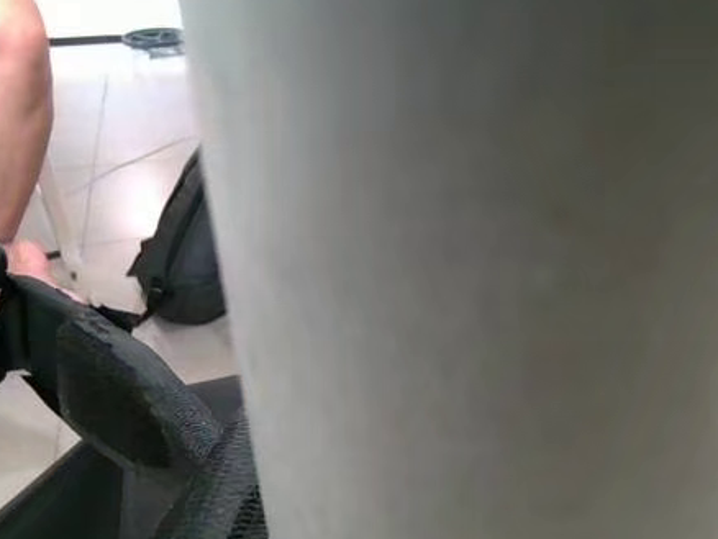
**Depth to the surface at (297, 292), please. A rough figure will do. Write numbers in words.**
five centimetres

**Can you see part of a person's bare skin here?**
Yes, on the left.

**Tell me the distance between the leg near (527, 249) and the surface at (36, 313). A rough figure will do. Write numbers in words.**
thirteen centimetres

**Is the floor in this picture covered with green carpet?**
No, the floor is made of pale, shiny tiles.

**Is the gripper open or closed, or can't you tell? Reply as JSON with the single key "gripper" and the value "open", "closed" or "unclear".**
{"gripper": "unclear"}

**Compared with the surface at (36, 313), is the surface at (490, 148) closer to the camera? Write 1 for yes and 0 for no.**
1

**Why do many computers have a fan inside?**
The fan moves air through the computer to keep its parts from overheating.

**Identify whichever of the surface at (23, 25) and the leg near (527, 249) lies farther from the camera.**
the surface at (23, 25)

